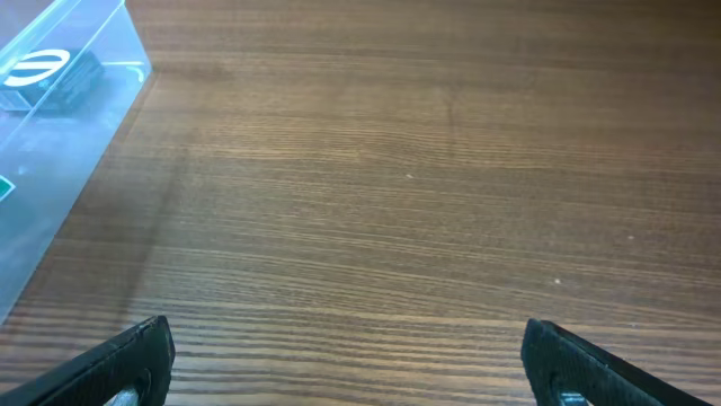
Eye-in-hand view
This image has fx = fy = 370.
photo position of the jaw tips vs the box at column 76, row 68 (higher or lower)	lower
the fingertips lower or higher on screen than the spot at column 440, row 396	higher
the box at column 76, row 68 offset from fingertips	20.0cm left, 5.1cm up, 19.8cm forward
